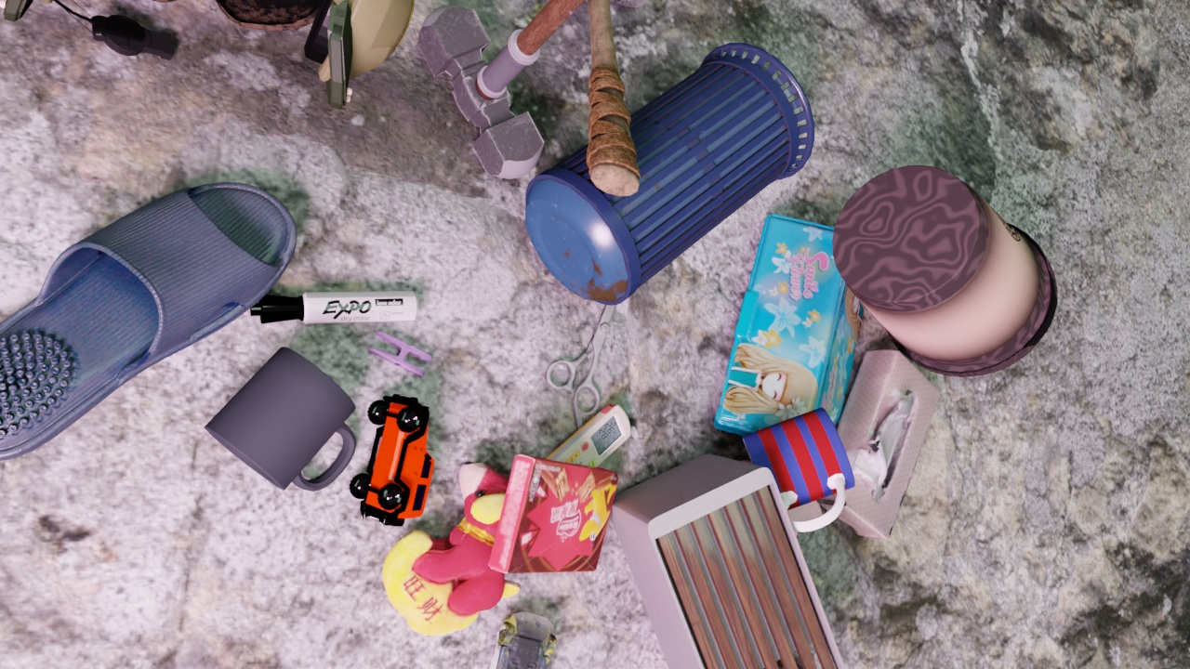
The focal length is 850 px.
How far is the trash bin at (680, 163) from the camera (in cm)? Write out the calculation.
Opposite edges: (544, 263), (799, 83)
True span parallel to the image plane ≈ 27.9 cm
Span in pixels = √((799 − 544)² + (263 − 83)²) = 312 px
Depth = focal length × true span ÷ span in pixels = 850 × 27.9 ÷ 312 = 76.0 cm
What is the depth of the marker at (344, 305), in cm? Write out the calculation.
Opposite edges: (249, 309), (417, 306)
True span parallel to the image plane ≈ 13.1 cm
Span in pixels = √((417 − 249)² + (309 − 306)²) = 168 px
Depth = focal length × true span ÷ span in pixels = 850 × 13.1 ÷ 168 = 66.3 cm
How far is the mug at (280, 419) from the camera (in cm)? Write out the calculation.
Opposite edges: (244, 384), (342, 471)
True span parallel to the image plane ≈ 9.7 cm
Span in pixels = √((342 − 244)² + (471 − 384)²) = 131 px
Depth = focal length × true span ÷ span in pixels = 850 × 9.7 ÷ 131 = 62.9 cm
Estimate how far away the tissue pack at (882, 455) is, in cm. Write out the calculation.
Opposite edges: (906, 357), (846, 524)
True span parallel to the image plane ≈ 18.3 cm
Span in pixels = √((906 − 846)² + (524 − 357)²) = 177 px
Depth = focal length × true span ÷ span in pixels = 850 × 18.3 ÷ 177 = 87.9 cm
